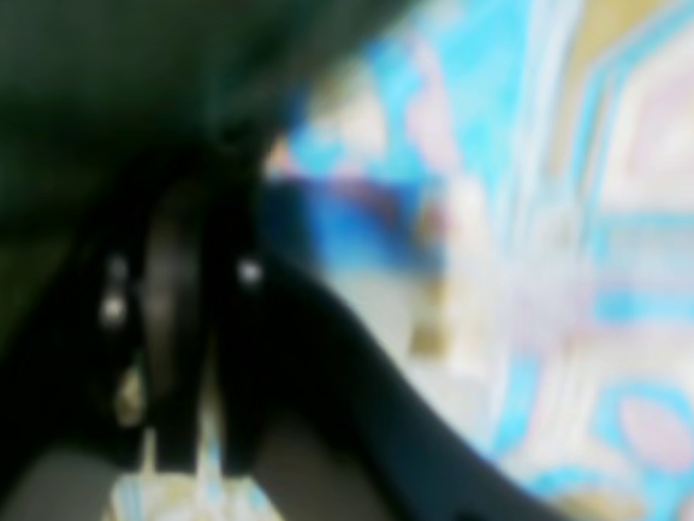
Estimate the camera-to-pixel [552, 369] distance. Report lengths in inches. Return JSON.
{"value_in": 4.9}
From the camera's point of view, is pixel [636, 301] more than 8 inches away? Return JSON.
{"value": false}
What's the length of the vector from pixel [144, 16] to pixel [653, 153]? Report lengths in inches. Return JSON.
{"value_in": 3.3}
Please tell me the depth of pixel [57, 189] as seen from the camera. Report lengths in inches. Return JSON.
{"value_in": 4.4}
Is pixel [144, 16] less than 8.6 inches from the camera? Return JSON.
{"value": true}
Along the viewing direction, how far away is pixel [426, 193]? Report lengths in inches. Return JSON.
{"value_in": 4.6}
